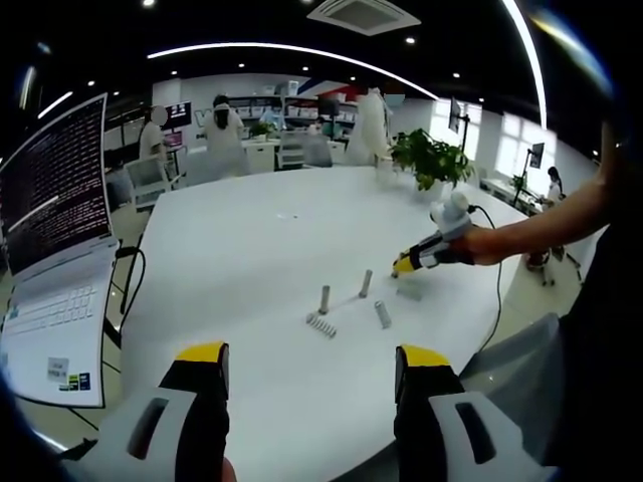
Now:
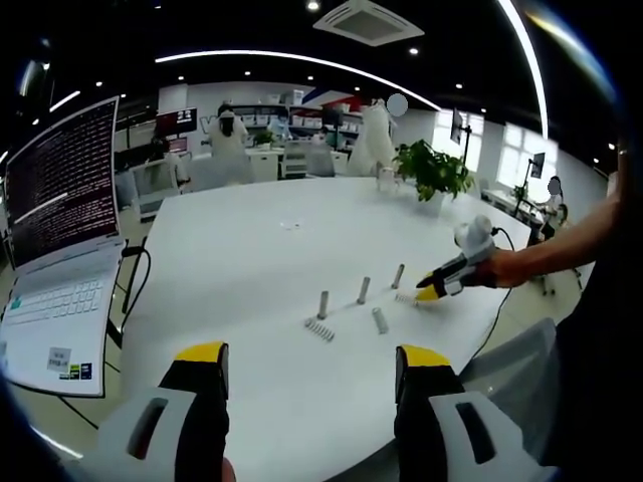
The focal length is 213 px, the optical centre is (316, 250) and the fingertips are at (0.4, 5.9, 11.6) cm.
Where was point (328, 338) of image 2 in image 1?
[330, 334]
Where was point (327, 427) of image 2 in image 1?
[329, 426]
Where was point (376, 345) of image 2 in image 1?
[378, 341]
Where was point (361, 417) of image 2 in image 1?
[363, 415]
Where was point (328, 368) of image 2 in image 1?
[330, 365]
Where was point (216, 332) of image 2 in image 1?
[216, 331]
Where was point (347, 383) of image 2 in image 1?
[350, 380]
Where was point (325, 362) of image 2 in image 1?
[326, 358]
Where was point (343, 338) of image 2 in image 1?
[345, 334]
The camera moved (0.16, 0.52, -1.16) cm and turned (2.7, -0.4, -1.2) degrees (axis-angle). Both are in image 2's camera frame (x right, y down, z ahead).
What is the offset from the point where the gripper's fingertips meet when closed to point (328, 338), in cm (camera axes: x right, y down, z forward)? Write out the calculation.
Same point in image 1: (330, 334)
Lens distortion: small
Without the rotation = (330, 334) rotated by (-2.7, 0.4, 1.2) degrees = (330, 346)
Disparity in y = 346 - 338 = 8 px, too small to triangulate
Depth by eye ≈ 32.2 cm
Right of the camera ≈ 1.9 cm
Down from the camera ≈ 14.1 cm
From the fingertips = (right, down, depth) - fingertips = (1.9, 14.1, 32.2) - (0.4, 5.9, 11.6) = (1.5, 8.2, 20.6) cm
Between the fingers? no
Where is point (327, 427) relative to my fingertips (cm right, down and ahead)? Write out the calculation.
Same point in image 1: (329, 426)
Lens distortion: large, but it mostly cancels out here
Without the rotation = (329, 426) rotated by (-2.7, 0.4, 1.2) degrees = (327, 444)
Disparity in y = 444 - 427 = 17 px
Pixels from centre = 444 - 250 = 194 px
Depth = (focal length * move down - pixels from centre * move ahead) / disparity = (213 * 0.52 - 194 * (-1.16)) / 17 = (110.76 - (-225.04)) / 17 = 335.8 / 17 = 19.8 cm
Right of the camera ≈ 1.3 cm
Down from the camera ≈ 22.0 cm
From the fingertips = (right, down, depth) - fingertips = (1.3, 22.0, 19.8) - (0.4, 5.9, 11.6) = (0.9, 16.1, 8.2) cm
Between the fingers? no
